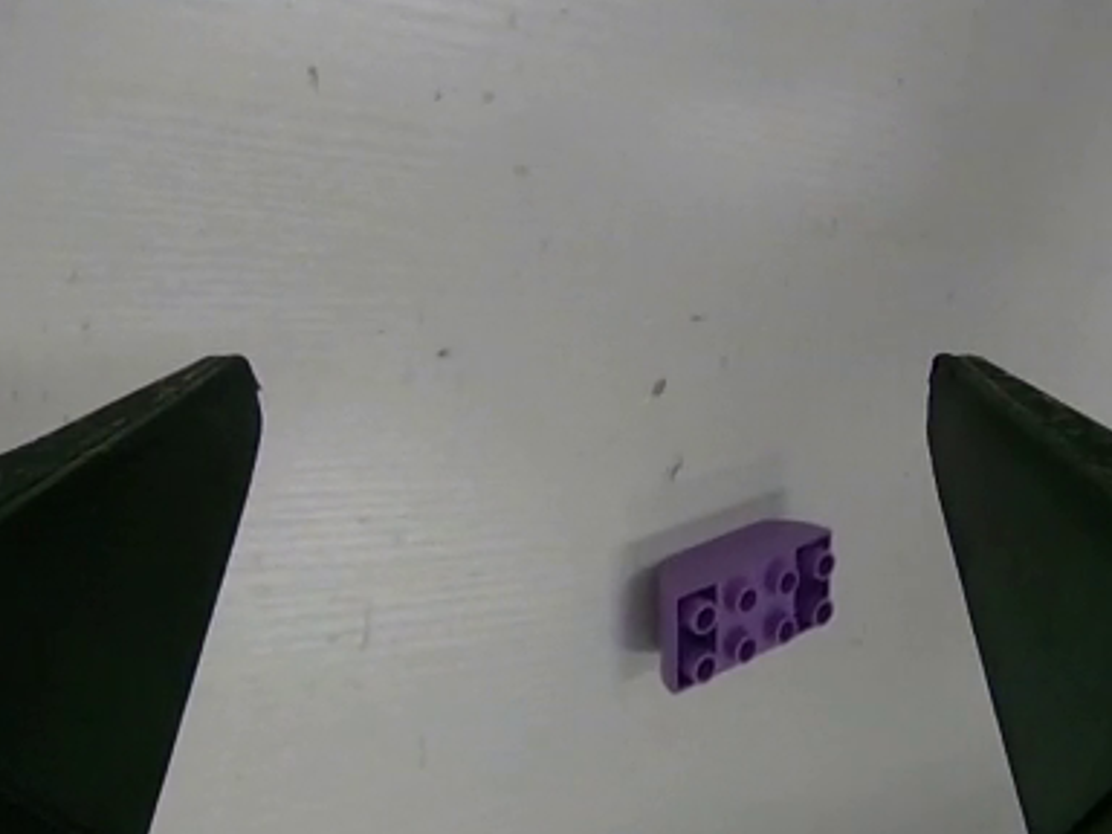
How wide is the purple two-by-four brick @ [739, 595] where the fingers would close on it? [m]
Around 0.035 m
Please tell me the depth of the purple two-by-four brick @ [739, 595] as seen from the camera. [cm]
Around 32.2 cm
